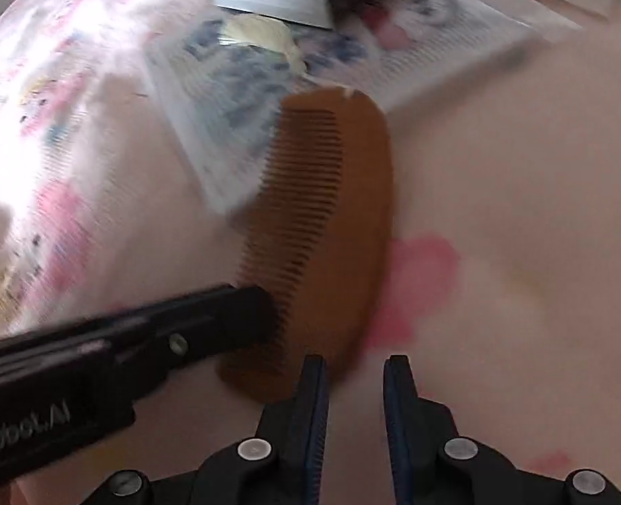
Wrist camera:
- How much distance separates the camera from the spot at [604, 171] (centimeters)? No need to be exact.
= 13
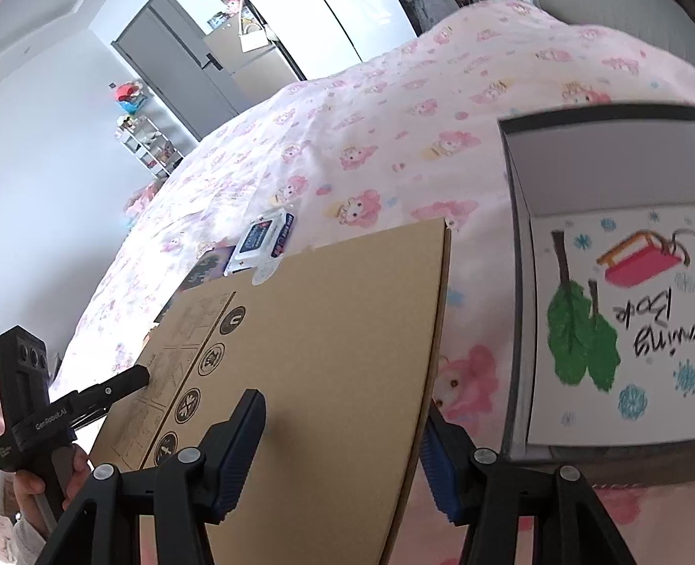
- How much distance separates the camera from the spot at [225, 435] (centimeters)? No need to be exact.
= 8
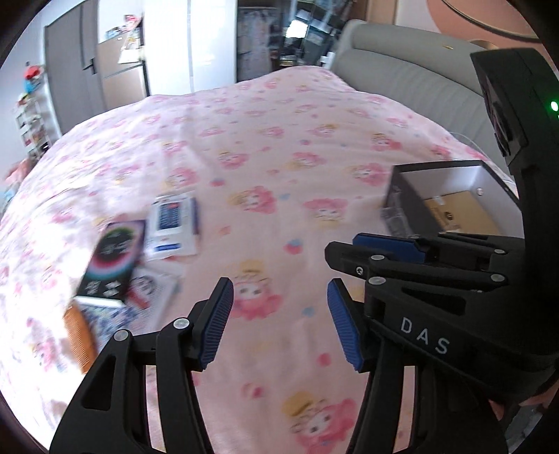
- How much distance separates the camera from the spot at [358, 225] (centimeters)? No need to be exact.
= 39
